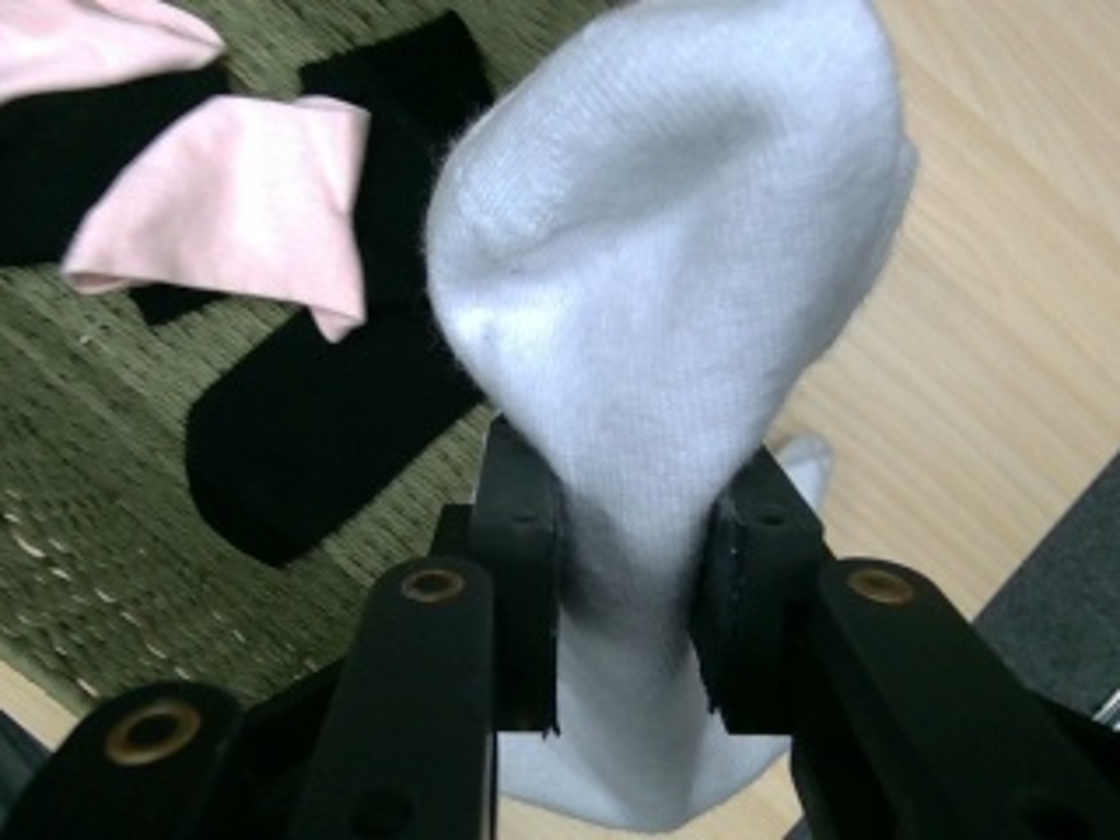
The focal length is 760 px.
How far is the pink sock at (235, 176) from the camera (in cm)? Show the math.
Real size ≈ 7.7 cm
Opposite edges: (213, 288), (251, 100)
Apparent size = √((251 − 213)² + (288 − 100)²) = 192 px
Depth = focal length × real size / apparent size = 760 × 7.7 / 192 = 30.5 cm
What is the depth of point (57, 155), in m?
0.309
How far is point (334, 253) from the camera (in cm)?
30.7
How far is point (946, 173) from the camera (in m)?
0.332
